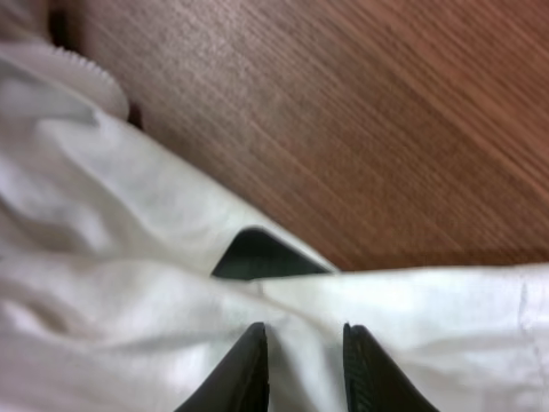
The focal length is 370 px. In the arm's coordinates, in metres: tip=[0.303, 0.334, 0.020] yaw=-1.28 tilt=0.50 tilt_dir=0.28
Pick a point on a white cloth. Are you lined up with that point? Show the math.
White cloth: at (97, 324)
Spot straight below the gripper: (313, 326)
Gap right in the image ~ -0.061 m
Gap up in the image ~ 0.002 m
Image right, in the arm's axes = (cos(yaw), sin(yaw)) = (cos(-1.28), sin(-1.28)) = (0.287, -0.958)
Image up, in the arm's axes = (-sin(yaw), cos(yaw)) = (0.958, 0.287)
Move = gap right * image right + gap up * image up = -0.061 * (0.287, -0.958) + 0.002 * (0.958, 0.287) = (-0.016, 0.059) m
Goal = tip + move = (0.303, 0.334) + (-0.016, 0.059) = (0.287, 0.393) m
Length of the move = sqrt((-0.016)**2 + 0.059**2) = 0.061 m
Lined up (within 0.02 m)? 0.061 >= 0.02, so no
